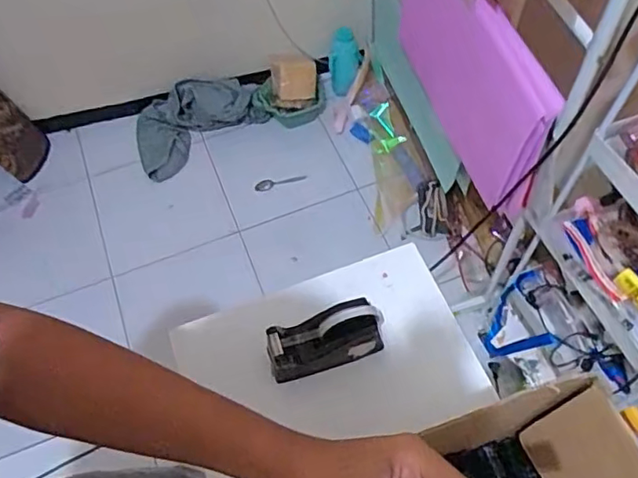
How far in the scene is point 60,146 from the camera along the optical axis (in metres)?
1.76

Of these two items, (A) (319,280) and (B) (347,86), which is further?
(B) (347,86)

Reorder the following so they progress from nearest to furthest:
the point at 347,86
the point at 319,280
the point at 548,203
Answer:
the point at 319,280 < the point at 548,203 < the point at 347,86

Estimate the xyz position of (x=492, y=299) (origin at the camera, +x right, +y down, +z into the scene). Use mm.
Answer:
(461, 161, 1511)

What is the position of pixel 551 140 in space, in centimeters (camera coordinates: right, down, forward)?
(37.9, -16.1, 92.5)

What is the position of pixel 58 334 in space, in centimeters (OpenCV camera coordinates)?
(-19.8, 7.3, 43.0)

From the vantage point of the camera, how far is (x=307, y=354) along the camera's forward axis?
0.74 meters

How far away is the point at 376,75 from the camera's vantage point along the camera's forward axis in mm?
1792

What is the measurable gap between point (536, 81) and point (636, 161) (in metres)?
0.67

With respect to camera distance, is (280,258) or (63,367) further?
(280,258)

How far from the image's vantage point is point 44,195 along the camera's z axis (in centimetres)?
170.6

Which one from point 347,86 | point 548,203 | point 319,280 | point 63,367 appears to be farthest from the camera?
point 347,86

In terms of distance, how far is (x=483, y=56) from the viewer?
1474mm

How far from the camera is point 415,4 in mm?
1407

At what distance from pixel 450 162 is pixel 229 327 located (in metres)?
1.14

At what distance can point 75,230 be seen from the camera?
1.69 metres

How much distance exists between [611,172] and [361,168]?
3.159 feet

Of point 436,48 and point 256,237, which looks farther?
point 256,237

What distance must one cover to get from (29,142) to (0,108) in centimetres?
16.9

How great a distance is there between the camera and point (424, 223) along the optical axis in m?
1.67

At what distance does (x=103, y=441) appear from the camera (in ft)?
1.40

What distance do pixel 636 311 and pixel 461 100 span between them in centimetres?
86.4

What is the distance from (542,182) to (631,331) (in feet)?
0.98
